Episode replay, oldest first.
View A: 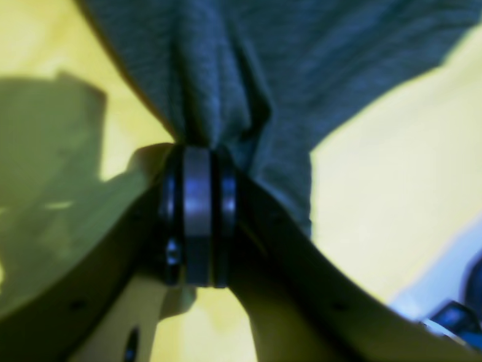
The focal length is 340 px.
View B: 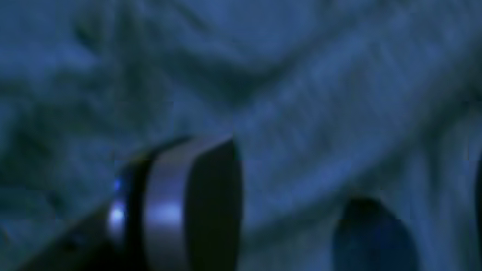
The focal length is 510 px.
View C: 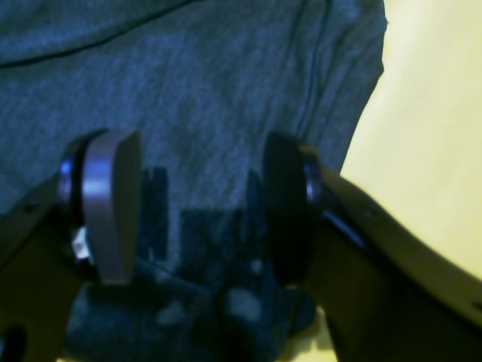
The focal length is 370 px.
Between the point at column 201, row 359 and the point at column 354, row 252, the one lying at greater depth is the point at column 201, row 359.
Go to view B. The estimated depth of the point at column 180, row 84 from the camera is 20.5 cm.
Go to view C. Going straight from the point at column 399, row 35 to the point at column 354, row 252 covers 12.8 cm.
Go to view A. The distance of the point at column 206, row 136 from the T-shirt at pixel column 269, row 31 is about 4.5 cm.
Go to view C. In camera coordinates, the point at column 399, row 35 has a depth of 16.6 cm.
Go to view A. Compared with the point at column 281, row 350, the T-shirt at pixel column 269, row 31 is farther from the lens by 4.8 cm.
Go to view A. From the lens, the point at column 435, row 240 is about 24.8 cm away.
